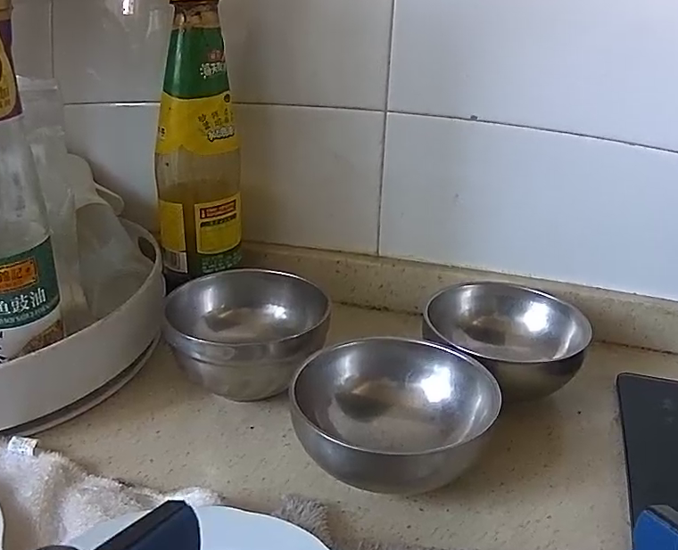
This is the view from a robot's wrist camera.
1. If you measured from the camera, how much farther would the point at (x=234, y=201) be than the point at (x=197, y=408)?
Roughly 9 centimeters farther from the camera.
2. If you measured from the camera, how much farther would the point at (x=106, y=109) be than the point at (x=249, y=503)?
Roughly 23 centimeters farther from the camera.
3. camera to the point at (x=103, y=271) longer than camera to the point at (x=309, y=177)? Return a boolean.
False
